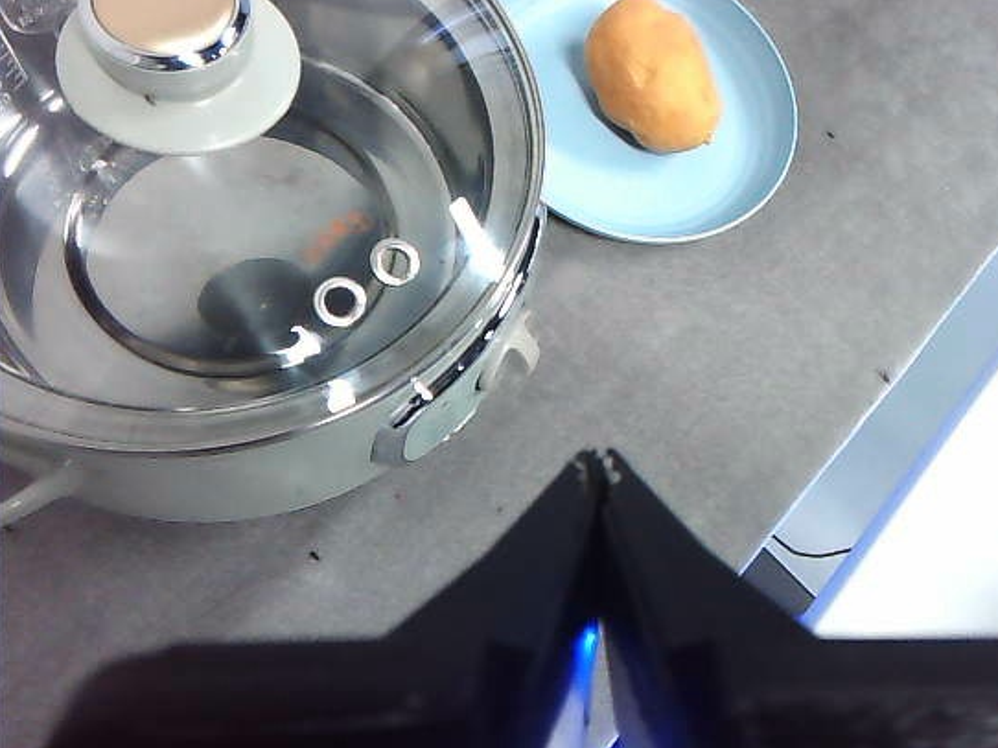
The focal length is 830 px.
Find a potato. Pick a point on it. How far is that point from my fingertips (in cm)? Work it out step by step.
Where the fingertips would meet: pixel (596, 477), depth ≈ 13.3 cm
Potato: pixel (650, 78), depth ≈ 45.1 cm
Ahead = object depth − fingertip depth = 45.1 − 13.3 = 31.8 cm
Right of the fingertips ≈ 2.9 cm
Down from the fingertips ≈ -15.1 cm
Distance = √(ahead² + right² + down²) = √(31.8² + 2.9² + (-15.1)²) = 35.3 cm
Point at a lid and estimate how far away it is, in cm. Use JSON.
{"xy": [286, 234], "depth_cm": 37.7}
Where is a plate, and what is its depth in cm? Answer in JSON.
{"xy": [626, 192], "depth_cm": 47.8}
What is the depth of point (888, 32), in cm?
58.1
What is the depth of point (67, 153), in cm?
35.2
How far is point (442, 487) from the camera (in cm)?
39.9
